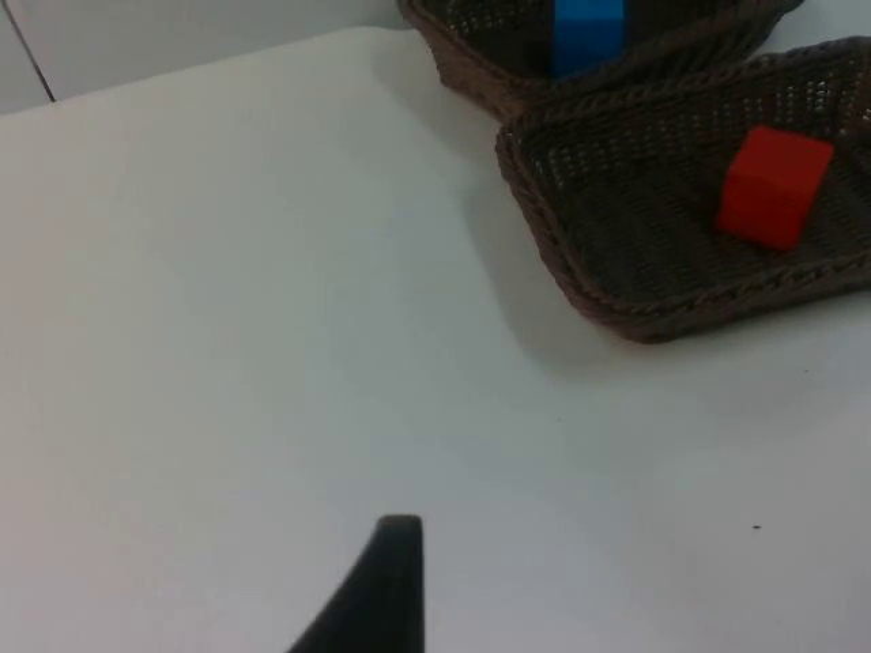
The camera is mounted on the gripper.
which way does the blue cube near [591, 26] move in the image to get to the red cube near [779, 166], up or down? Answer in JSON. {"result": "down"}
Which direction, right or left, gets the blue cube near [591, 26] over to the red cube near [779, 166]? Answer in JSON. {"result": "right"}
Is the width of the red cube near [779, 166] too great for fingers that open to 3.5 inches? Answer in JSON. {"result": false}
